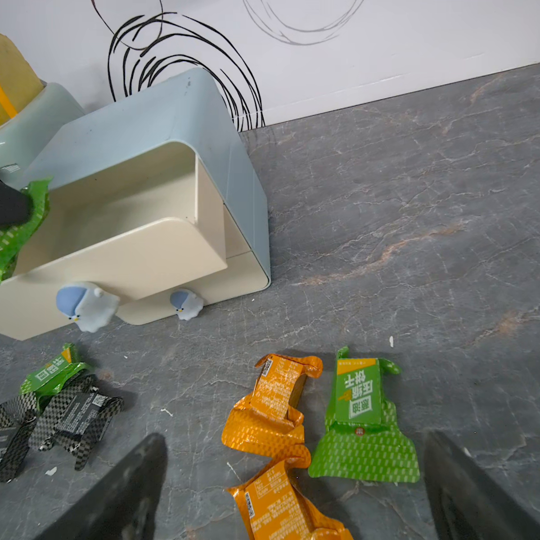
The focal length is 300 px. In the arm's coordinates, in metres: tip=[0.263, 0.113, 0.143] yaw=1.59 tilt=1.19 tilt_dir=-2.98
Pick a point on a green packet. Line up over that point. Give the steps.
Green packet: pixel (363, 447)
Spot straight below the gripper: (369, 493)
Error right in the image ≈ 0.001 m
Error up in the image ≈ 0.022 m
Image right, in the arm's axes = (cos(yaw), sin(yaw)) = (cos(1.59), sin(1.59)) = (-0.019, 1.000)
Image up, in the arm's axes = (-sin(yaw), cos(yaw)) = (-1.000, -0.019)
Move = error right · image right + error up · image up = 0.001 · (-0.019, 1.000) + 0.022 · (-1.000, -0.019) = (-0.022, 0.001) m
Goal = tip + move = (0.263, 0.113) + (-0.022, 0.001) = (0.241, 0.114) m
Length of the move = √((-0.022)² + 0.001²) = 0.022 m
Already lined up (within 0.02 m)? 0.022 ≥ 0.02, so no
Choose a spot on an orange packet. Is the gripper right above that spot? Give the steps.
Orange packet: pixel (264, 428)
Spot straight below the gripper: (369, 493)
Error right in the image ≈ -0.067 m
Error up in the image ≈ 0.036 m
Image right, in the arm's axes = (cos(yaw), sin(yaw)) = (cos(1.59), sin(1.59)) = (-0.019, 1.000)
Image up, in the arm's axes = (-sin(yaw), cos(yaw)) = (-1.000, -0.019)
Move = error right · image right + error up · image up = -0.067 · (-0.019, 1.000) + 0.036 · (-1.000, -0.019) = (-0.035, -0.068) m
Goal = tip + move = (0.263, 0.113) + (-0.035, -0.068) = (0.228, 0.045) m
Length of the move = √((-0.035)² + (-0.068)²) = 0.076 m
Lined up (within 0.02 m)? 0.076 ≥ 0.02, so no
